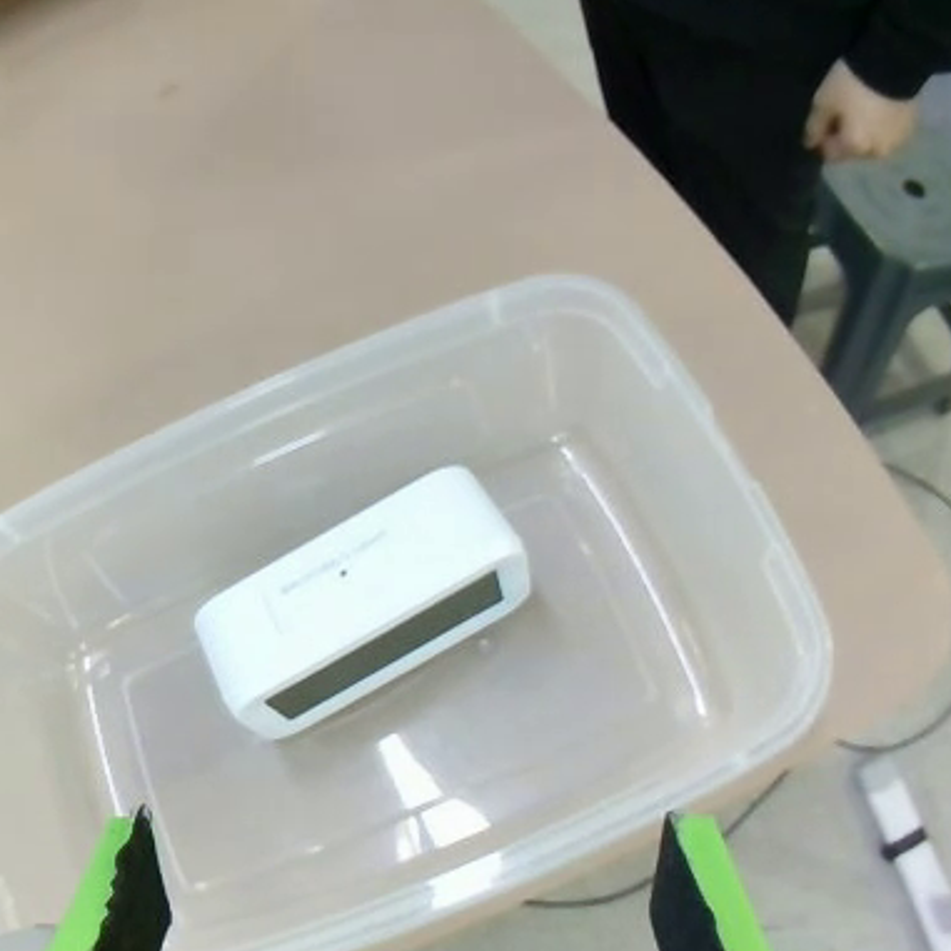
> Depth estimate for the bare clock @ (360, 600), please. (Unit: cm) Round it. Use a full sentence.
The bare clock @ (360, 600) lies at roughly 35 cm from the camera.
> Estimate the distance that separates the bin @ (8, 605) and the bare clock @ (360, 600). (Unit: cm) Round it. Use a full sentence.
From the bin @ (8, 605) to the bare clock @ (360, 600) it is 17 cm.
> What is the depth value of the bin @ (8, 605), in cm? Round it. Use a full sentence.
Along the camera's viewing axis, the bin @ (8, 605) is 40 cm out.
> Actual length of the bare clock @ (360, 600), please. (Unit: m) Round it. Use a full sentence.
The real-world length of the bare clock @ (360, 600) comes to approximately 0.13 m.
